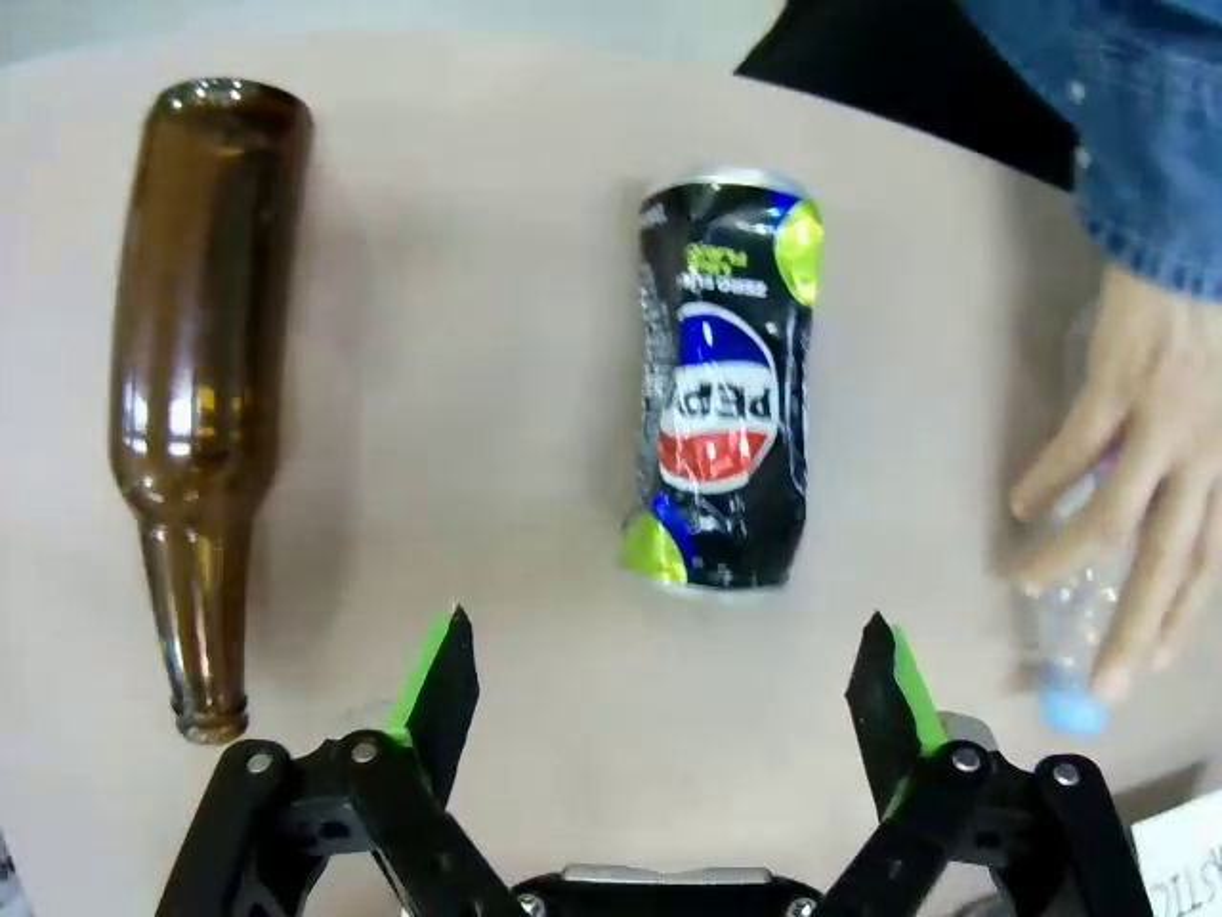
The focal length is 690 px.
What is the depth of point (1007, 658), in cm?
25.7
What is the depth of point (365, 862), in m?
0.236
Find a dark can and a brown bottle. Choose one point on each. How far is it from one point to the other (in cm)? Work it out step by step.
Dark can: at (730, 383), depth: about 17.6 cm
Brown bottle: at (201, 363), depth: about 15.9 cm
Gap in the image plane: about 13.8 cm
Depth gap = 17.6 - 15.9 = 1.7 cm
Straight-line distance = sqrt(gap in the image plane^2 + depth gap^2) = sqrt(13.8^2 + 1.7^2) = 13.9 cm
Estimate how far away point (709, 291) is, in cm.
17.2
